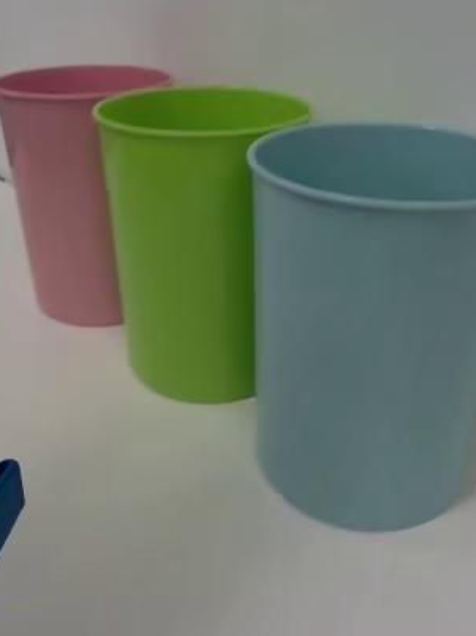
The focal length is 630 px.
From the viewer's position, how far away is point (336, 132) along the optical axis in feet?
1.367

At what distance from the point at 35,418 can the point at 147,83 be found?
1.128 ft

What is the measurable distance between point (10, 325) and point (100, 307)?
94 millimetres

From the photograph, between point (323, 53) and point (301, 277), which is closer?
point (301, 277)

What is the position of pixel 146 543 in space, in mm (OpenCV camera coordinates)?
(-57, 140, 392)

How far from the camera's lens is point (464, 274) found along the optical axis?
0.304 metres

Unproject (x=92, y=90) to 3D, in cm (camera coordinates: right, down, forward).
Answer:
(-15.1, -23.7, 64.1)

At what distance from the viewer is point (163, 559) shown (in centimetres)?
38.1

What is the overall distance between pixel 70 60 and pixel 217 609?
63.8 cm

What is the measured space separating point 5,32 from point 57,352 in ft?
1.657

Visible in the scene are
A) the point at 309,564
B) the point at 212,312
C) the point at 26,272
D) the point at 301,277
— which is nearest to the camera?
the point at 301,277

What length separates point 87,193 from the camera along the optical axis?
54.1cm

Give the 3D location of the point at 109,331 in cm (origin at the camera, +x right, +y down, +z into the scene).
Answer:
(-12.4, 1.3, 60.7)

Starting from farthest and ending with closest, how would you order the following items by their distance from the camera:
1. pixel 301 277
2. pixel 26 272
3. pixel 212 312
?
pixel 26 272
pixel 212 312
pixel 301 277

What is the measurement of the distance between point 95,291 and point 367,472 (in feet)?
1.078

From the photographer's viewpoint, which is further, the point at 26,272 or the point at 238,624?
the point at 26,272

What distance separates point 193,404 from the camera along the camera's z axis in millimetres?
511

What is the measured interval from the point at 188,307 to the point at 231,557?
0.585ft

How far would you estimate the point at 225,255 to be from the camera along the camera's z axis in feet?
1.458

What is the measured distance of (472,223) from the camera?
0.287m

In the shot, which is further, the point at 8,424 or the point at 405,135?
the point at 8,424

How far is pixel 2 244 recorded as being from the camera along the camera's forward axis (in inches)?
30.82

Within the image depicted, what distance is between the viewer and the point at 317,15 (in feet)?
1.572
